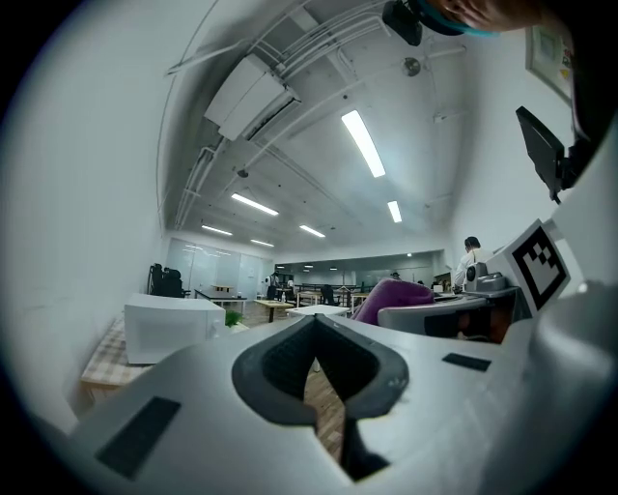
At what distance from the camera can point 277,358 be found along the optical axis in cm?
6.3

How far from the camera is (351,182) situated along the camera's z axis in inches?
121.72

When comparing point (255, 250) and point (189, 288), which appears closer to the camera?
point (189, 288)

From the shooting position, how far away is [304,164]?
8.931 feet

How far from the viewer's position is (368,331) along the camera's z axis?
76 millimetres

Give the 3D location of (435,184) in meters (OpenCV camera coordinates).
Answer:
(2.708, -1.320, 2.464)

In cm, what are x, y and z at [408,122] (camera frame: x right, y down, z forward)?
(139.1, -174.9, 147.4)

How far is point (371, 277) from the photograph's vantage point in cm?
510.5

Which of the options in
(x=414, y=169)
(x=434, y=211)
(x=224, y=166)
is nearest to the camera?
(x=414, y=169)

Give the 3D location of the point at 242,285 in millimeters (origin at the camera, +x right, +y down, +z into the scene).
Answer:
(-2903, 1735, 5742)

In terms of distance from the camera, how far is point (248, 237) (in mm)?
6344

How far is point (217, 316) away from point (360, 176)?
3.261 m

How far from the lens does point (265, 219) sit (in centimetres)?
586.7

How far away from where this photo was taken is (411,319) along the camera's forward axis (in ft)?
0.334

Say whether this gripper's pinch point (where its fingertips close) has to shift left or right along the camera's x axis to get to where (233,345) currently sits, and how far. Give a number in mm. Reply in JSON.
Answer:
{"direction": "left", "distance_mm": 47}

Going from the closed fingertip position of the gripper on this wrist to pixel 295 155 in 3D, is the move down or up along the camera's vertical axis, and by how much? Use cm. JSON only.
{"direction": "up", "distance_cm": 175.1}

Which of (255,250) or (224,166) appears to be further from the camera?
(255,250)

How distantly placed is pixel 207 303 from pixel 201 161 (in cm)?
219.5

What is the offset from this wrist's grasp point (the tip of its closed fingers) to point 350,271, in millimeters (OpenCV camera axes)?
(1474, 955, 5319)

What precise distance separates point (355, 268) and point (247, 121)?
5.260 m

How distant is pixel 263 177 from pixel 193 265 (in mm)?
4357

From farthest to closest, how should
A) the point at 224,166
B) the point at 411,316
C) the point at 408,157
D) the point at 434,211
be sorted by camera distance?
the point at 434,211 > the point at 224,166 > the point at 408,157 > the point at 411,316

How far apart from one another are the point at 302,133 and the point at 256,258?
214.27 inches

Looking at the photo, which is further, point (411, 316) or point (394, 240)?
point (394, 240)

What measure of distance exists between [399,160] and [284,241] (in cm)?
542.7

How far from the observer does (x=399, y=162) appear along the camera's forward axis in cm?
224.3

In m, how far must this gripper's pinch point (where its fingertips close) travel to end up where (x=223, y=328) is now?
0.753
